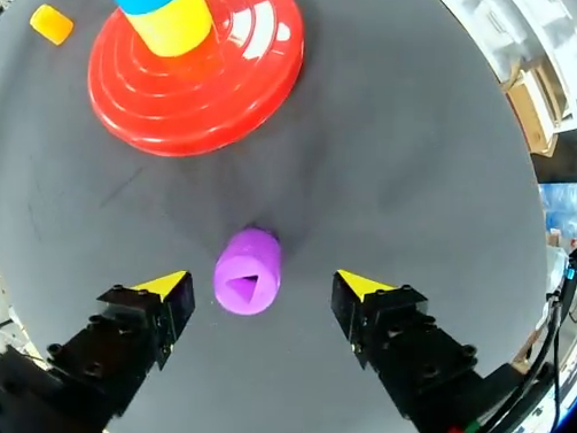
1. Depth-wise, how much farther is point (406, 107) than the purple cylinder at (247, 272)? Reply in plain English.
Point (406, 107) sits 0.046 metres further back.
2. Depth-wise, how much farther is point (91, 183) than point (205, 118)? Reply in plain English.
Point (91, 183) sits 0.022 metres further back.
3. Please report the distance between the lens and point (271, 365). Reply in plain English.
The camera is 0.173 metres from point (271, 365).
